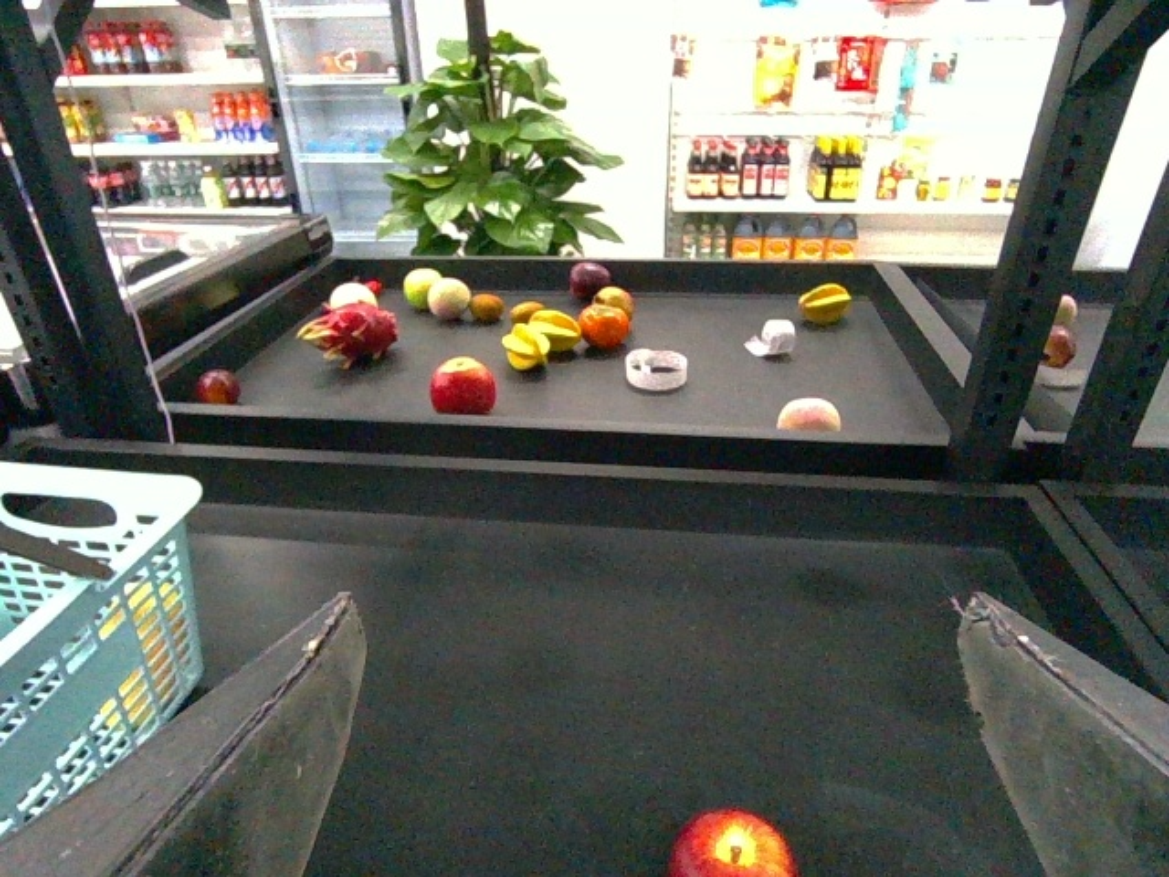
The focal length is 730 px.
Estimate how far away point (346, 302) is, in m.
1.341
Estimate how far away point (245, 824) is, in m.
0.073
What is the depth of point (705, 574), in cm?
76.0
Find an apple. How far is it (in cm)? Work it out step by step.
Pixel: (461, 382)
Opposite edges: (431, 385), (495, 385)
Size in the image = 495 − 431 = 64 px
Actual size ≈ 9.0 cm
Distance from the camera = focal length × actual size ÷ size in the image = 730 × 9.0 ÷ 64 = 102.7 cm
